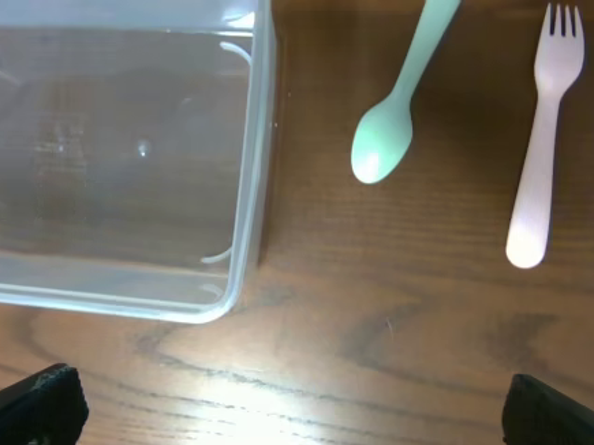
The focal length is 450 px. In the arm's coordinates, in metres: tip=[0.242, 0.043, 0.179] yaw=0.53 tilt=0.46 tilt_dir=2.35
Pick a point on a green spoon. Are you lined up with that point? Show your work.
Green spoon: pixel (383, 135)
Going straight down, the gripper lands at: (325, 303)
Offset right in the picture ≈ 0.035 m
Offset up in the picture ≈ 0.103 m
Picture right, in the arm's axes = (cos(yaw), sin(yaw)) = (cos(0.53), sin(0.53)) = (0.863, 0.506)
Picture up, in the arm's axes = (-sin(yaw), cos(yaw)) = (-0.506, 0.863)
Move = offset right * picture right + offset up * picture up = 0.035 * (0.863, 0.506) + 0.103 * (-0.506, 0.863) = (-0.022, 0.107) m
Target = tip + move = (0.242, 0.043) + (-0.022, 0.107) = (0.220, 0.150) m
Distance to move = sqrt((-0.022)^2 + 0.107^2) = 0.109 m
Lined up (within 0.02 m)? 0.109 >= 0.02, so no
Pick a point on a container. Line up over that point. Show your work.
Container: pixel (64, 116)
Going straight down, the gripper lands at: (325, 303)
Offset right in the picture ≈ -0.181 m
Offset up in the picture ≈ 0.127 m
Picture right, in the arm's axes = (cos(yaw), sin(yaw)) = (cos(0.53), sin(0.53)) = (0.863, 0.506)
Picture up, in the arm's axes = (-sin(yaw), cos(yaw)) = (-0.506, 0.863)
Move = offset right * picture right + offset up * picture up = -0.181 * (0.863, 0.506) + 0.127 * (-0.506, 0.863) = (-0.220, 0.018) m
Target = tip + move = (0.242, 0.043) + (-0.220, 0.018) = (0.022, 0.061) m
Distance to move = sqrt((-0.220)^2 + 0.018^2) = 0.221 m
Lined up already (within 0.02 m)? 0.221 >= 0.02, so no
